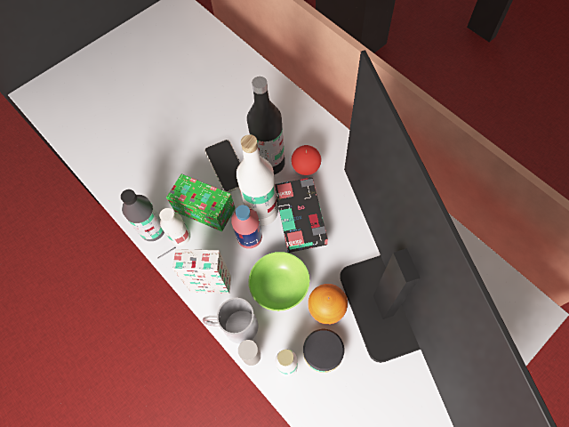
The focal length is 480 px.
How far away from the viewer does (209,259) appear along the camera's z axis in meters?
0.94

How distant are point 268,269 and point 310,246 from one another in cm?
11.0

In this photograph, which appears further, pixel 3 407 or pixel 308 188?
pixel 3 407

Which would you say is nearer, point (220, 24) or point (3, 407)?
point (220, 24)

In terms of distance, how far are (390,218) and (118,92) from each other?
34.03 inches

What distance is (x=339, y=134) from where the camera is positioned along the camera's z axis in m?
1.25

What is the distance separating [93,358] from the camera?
169.1 centimetres

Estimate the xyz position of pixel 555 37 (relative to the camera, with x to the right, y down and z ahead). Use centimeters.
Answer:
(126.1, -81.8, 221.9)

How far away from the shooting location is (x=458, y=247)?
615 mm

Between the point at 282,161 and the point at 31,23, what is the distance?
2.405 feet

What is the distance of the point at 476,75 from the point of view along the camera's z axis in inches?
84.42

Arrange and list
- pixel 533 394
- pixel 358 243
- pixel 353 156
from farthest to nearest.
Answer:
1. pixel 358 243
2. pixel 353 156
3. pixel 533 394

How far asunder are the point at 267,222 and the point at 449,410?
54.8cm

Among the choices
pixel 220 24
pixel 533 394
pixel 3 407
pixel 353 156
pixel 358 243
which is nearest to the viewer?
pixel 533 394

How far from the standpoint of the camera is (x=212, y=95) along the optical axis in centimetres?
131.7

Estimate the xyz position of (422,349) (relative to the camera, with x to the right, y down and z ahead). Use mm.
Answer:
(259, 254, 902)

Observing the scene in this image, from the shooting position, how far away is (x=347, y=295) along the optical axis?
1.06 meters

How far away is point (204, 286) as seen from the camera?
1.03m

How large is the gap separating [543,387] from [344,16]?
1593mm

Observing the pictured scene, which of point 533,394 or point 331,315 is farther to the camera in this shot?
point 331,315

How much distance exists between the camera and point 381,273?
1.08 m

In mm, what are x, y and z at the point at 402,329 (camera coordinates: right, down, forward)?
(250, 247, 1022)

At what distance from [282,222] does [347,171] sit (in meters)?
0.19
